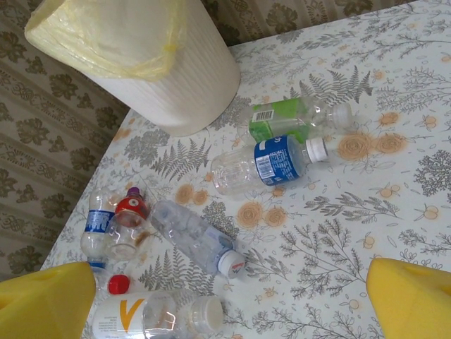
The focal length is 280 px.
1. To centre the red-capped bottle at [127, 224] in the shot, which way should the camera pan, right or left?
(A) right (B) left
B
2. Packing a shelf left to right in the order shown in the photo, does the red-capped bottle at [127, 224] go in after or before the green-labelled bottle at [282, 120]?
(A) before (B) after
A
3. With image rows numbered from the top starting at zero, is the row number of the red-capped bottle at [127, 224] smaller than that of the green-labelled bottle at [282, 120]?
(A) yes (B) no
B
